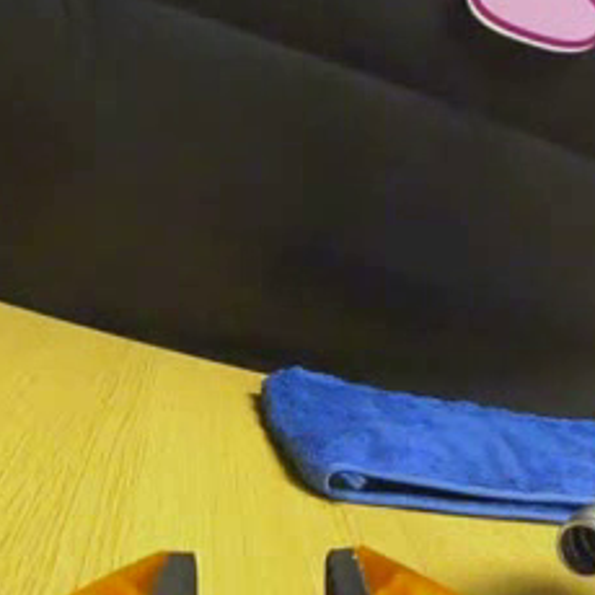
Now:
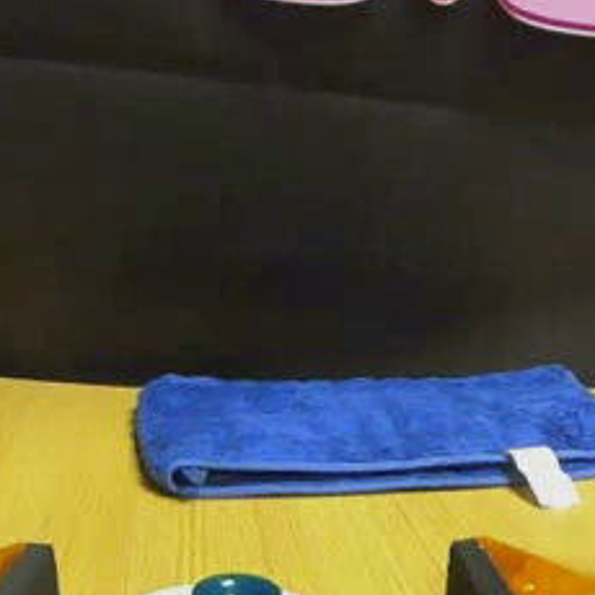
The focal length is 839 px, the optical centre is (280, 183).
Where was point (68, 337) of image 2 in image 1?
[184, 305]
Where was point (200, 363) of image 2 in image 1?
[315, 358]
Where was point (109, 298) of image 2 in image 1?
[249, 280]
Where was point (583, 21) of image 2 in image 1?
out of view
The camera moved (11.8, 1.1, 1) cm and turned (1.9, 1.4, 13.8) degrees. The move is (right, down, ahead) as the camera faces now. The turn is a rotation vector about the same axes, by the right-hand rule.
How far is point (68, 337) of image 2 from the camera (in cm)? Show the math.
In image 1: (184, 305)
Lens distortion: too large to triangulate
Depth ~ 64.8 cm
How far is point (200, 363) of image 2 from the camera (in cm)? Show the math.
In image 1: (315, 358)
Lens distortion: too large to triangulate
Depth ~ 66.9 cm
